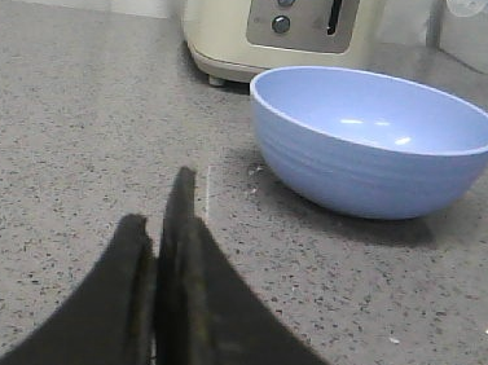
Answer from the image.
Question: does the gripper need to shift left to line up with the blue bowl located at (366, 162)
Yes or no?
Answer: No

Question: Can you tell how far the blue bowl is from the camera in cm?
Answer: ~30.0 centimeters

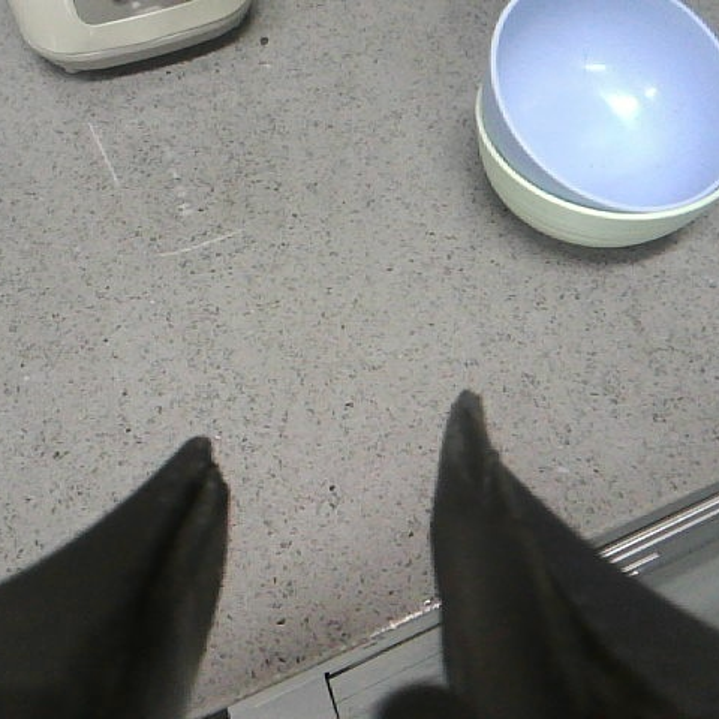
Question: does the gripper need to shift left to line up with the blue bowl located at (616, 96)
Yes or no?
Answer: No

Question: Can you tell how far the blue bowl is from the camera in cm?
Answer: ~41.5 centimeters

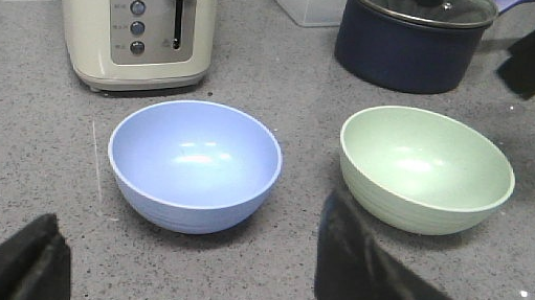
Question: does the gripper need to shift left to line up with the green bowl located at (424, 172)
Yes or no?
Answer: No

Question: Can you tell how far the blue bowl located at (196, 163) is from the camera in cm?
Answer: ~45.5 centimeters

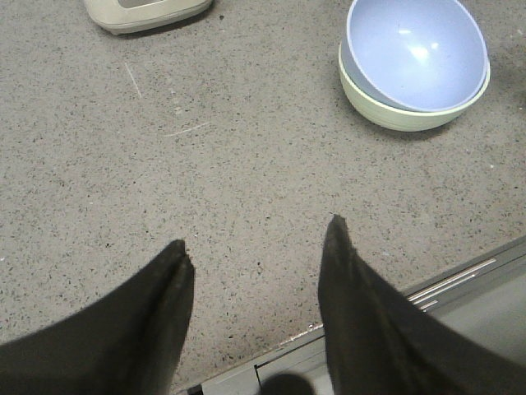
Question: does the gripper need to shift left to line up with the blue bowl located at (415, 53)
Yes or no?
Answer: No

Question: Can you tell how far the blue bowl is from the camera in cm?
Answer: ~41.5 centimeters

